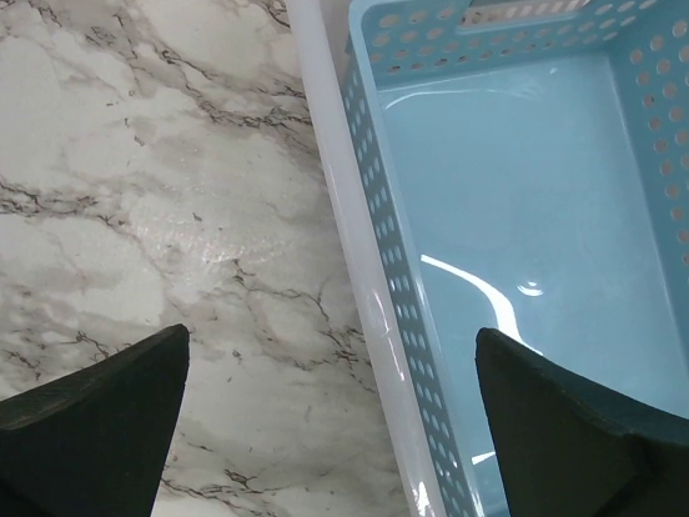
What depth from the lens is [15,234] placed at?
0.266 meters

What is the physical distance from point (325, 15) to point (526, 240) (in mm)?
187

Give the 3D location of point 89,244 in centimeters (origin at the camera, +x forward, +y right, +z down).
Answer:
(27.2, -14.1, -0.8)

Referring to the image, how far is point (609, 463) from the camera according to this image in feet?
0.230

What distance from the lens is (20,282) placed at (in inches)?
10.37

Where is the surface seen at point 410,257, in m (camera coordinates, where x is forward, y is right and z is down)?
(0.211, 0.028, 0.000)

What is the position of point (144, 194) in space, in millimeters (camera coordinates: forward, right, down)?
(280, -114, -36)

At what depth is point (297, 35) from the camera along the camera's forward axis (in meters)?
0.200

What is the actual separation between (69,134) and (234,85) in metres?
0.096

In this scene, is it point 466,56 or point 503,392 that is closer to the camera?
point 503,392

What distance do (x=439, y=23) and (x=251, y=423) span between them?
237 millimetres

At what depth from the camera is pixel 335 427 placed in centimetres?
28.6

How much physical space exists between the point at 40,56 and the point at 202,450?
0.238 m

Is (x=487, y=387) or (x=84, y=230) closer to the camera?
(x=487, y=387)

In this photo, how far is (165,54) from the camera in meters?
0.291

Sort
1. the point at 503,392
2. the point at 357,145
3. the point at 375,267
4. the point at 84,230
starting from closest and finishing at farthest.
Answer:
the point at 503,392
the point at 375,267
the point at 357,145
the point at 84,230

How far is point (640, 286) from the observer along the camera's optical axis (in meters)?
0.322

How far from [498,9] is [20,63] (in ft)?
0.850

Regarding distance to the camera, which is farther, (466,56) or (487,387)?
(466,56)

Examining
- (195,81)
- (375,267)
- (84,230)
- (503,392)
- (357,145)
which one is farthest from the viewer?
(195,81)

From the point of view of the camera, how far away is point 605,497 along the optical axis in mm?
71

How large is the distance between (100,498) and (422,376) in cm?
16.3

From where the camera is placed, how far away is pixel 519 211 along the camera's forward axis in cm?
32.0
